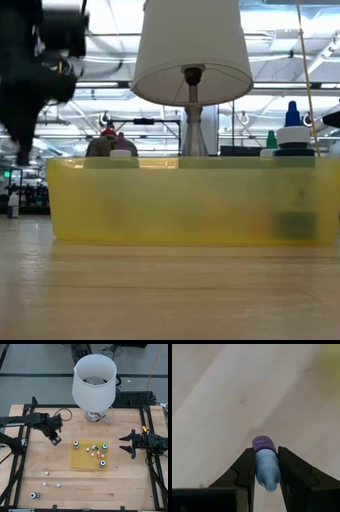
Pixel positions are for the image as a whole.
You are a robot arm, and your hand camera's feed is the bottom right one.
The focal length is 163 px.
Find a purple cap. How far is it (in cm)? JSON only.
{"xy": [261, 443], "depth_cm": 10.4}
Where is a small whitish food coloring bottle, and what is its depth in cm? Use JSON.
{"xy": [264, 463], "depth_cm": 8.7}
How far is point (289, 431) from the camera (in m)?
0.21
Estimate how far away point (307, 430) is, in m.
0.21
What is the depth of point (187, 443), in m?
0.20
